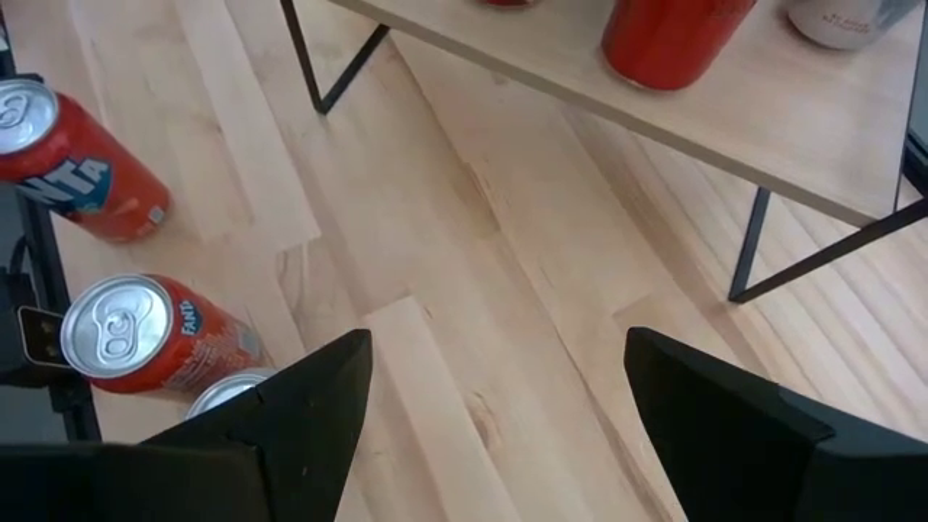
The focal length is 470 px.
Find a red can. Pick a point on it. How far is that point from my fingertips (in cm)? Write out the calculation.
Where the fingertips would meet: at (508, 344), depth ≈ 10.9 cm
Red can: at (664, 38), depth ≈ 24.9 cm
Forward = object depth - fingertip depth = 24.9 - 10.9 = 14.0 cm
Right of the fingertips ≈ 9.7 cm
Down from the fingertips ≈ -13.8 cm
Total distance = √(forward² + right² + down²) = √(14.0² + 9.7² + (-13.8)²) = 21.9 cm
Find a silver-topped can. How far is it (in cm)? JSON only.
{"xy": [843, 23], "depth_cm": 28.5}
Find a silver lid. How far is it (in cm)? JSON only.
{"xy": [121, 316], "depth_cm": 24.3}
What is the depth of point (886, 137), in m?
0.28
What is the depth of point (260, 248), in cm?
38.6
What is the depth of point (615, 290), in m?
0.39
